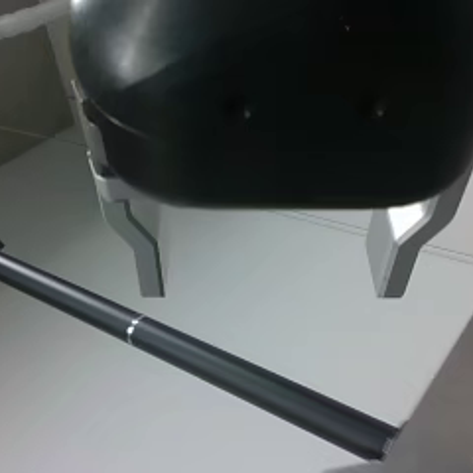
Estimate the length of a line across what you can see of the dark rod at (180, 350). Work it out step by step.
Real size ≈ 2.9 cm
Edges: (173, 366), (187, 335)
Apparent size = √((187 - 173)² + (366 - 335)²) = 34 px
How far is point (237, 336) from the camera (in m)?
1.474
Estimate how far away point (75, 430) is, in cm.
136.4
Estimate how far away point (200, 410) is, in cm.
132.9
